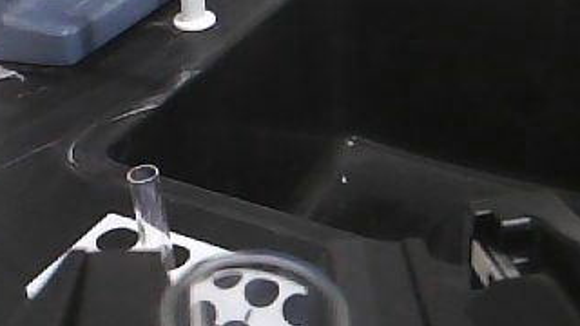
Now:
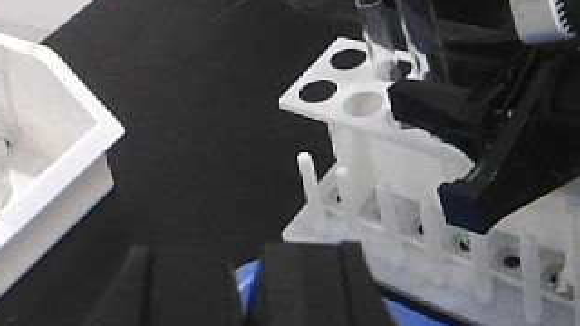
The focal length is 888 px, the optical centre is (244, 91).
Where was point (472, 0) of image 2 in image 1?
[269, 173]
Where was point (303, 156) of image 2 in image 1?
out of view
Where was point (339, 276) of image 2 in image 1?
on the gripper
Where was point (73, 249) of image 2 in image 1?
out of view
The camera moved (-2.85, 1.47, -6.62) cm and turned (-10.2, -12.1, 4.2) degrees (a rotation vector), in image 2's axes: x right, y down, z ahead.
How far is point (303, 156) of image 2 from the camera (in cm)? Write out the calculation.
Same point in image 1: out of view, so can't triangulate
Depth ≈ 53.3 cm
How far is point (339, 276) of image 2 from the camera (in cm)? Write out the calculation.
Same point in image 1: it moves with the camera, so can't triangulate
Depth ≈ 11.6 cm
